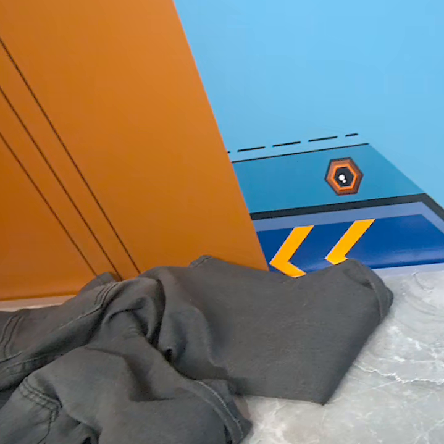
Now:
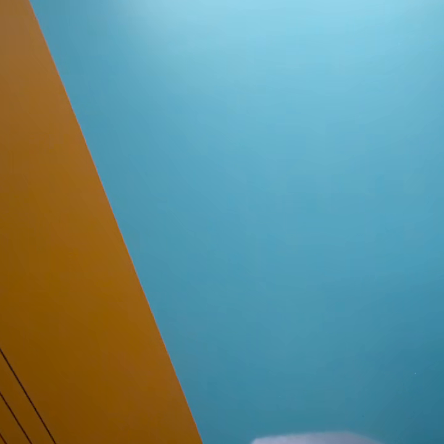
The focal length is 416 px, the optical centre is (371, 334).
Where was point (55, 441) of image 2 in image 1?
[12, 55]
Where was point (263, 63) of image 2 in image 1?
out of view
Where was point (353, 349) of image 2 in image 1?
out of view
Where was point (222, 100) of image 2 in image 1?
out of view
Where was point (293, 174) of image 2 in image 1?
out of view
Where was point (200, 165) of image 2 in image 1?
out of view
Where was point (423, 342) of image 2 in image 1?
out of view
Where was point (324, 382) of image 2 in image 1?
out of view
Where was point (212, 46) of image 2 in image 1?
out of view
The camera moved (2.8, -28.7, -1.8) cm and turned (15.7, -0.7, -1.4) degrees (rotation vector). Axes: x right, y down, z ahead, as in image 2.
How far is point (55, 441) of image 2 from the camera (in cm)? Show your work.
In image 1: (12, 55)
Lens distortion: small, but non-square pixels can throw off triangulation
Depth: about 53.1 cm
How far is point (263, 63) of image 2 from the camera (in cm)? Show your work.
In image 1: out of view, so can't triangulate
Depth: about 32.2 cm
